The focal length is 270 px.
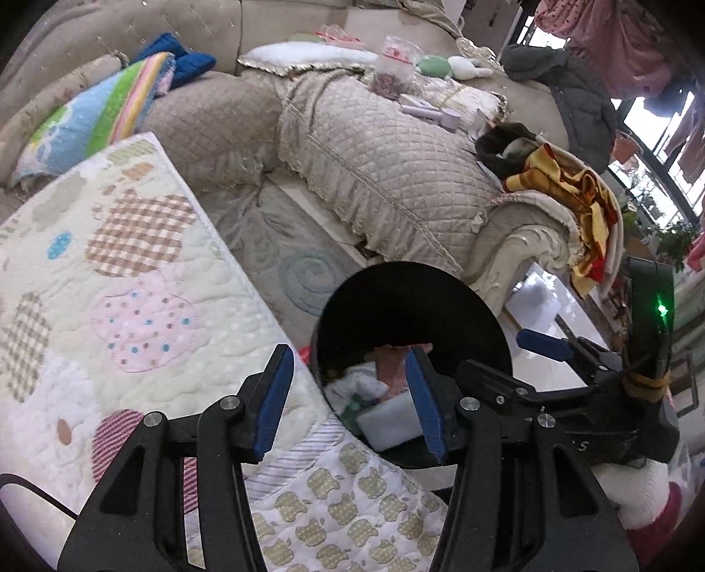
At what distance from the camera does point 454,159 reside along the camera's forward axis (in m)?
0.628

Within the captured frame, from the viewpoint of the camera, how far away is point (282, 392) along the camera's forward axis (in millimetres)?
100

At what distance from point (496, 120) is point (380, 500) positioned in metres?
1.159

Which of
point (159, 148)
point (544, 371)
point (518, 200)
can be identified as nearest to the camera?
point (159, 148)

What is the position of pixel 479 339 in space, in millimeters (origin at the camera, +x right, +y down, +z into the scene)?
(148, 59, 279)

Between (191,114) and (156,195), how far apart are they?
69.8 centimetres

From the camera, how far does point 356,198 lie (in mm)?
815

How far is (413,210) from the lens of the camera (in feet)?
2.175

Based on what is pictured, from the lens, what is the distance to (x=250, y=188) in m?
0.994

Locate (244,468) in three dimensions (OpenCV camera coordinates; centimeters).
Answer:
(-6.4, 11.1, 13.0)

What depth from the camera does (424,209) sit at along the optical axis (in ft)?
2.099

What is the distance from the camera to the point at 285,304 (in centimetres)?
75.8

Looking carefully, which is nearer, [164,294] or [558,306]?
[164,294]

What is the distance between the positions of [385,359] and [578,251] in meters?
0.450

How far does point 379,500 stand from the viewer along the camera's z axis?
134mm

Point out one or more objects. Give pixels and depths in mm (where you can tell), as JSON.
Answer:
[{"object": "green light", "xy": [661, 310]}, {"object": "foam block", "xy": [388, 429], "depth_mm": 301}, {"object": "quilt", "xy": [131, 273], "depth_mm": 180}]

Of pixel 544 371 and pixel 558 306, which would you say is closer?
pixel 544 371
